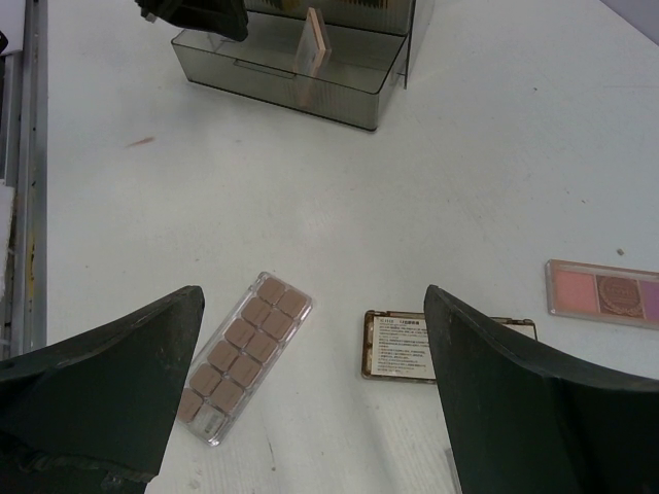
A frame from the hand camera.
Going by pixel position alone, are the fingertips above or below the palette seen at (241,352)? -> Above
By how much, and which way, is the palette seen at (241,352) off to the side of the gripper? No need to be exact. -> 6 cm to the left
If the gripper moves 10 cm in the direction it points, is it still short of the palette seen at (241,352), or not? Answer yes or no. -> No
